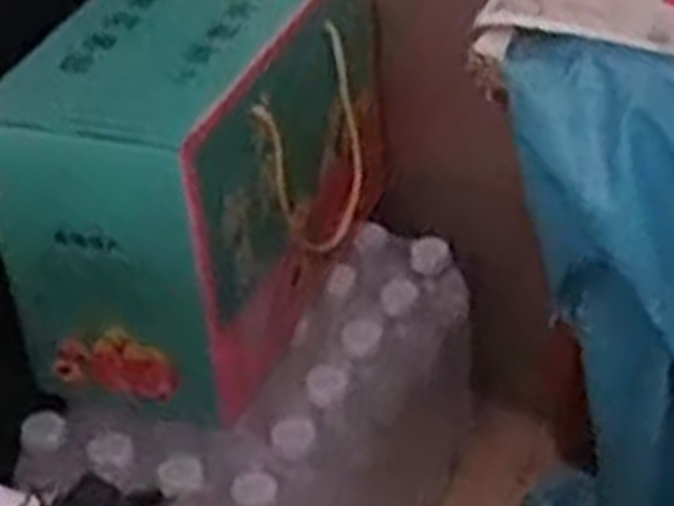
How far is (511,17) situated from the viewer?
0.843 m

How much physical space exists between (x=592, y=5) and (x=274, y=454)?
0.390 m

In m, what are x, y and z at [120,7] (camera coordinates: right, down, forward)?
(-0.155, -0.176, 1.050)

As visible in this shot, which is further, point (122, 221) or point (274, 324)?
point (274, 324)

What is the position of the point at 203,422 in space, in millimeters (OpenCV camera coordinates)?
(-95, 121, 1042)

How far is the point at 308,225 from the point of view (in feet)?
3.542

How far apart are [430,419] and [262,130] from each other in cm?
44.3

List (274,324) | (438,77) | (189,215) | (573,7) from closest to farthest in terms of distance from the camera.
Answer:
1. (573,7)
2. (189,215)
3. (274,324)
4. (438,77)

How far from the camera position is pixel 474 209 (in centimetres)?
126.9

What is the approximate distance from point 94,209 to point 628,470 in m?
0.381

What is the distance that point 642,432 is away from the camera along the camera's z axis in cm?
89.0

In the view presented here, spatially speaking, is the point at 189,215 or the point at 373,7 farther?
the point at 373,7

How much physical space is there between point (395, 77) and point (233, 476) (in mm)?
383

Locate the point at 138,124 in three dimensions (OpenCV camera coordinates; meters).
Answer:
(-0.126, -0.082, 0.930)

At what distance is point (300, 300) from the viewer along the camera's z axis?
110.2cm

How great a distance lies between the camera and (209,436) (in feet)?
3.394

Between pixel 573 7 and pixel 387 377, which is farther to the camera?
pixel 387 377

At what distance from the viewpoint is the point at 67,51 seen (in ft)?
3.304

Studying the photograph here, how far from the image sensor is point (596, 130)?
805 millimetres

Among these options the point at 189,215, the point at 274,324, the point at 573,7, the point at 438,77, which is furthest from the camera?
the point at 438,77

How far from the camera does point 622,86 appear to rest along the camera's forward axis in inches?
31.25

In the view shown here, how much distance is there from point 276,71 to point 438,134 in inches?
10.44

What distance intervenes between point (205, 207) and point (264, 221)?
82mm
